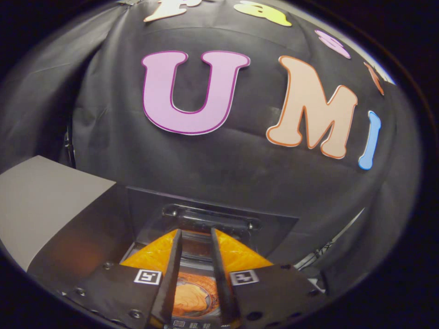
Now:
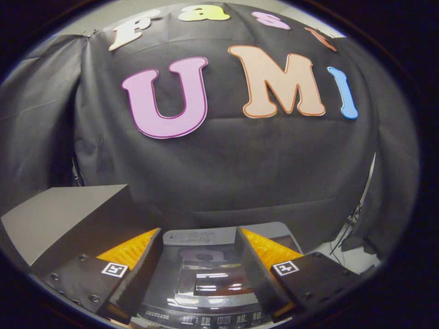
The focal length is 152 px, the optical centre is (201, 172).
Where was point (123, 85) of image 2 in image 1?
[144, 61]
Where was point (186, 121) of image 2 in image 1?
[200, 120]
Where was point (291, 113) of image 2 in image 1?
[312, 148]
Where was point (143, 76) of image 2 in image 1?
[169, 57]
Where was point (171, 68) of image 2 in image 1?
[204, 57]
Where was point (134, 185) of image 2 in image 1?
[123, 168]
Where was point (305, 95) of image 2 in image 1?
[335, 134]
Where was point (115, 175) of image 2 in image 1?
[107, 151]
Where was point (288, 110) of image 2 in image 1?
[311, 145]
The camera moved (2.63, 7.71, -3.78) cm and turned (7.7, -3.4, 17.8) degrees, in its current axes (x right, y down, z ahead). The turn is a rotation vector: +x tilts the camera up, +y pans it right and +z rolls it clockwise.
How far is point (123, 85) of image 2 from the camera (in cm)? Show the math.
Same point in image 1: (144, 61)
Lens distortion: too large to triangulate
Estimated depth ≈ 37.7 cm
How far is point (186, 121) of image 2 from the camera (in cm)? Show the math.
Same point in image 1: (200, 120)
Lens distortion: too large to triangulate
Estimated depth ≈ 41.4 cm
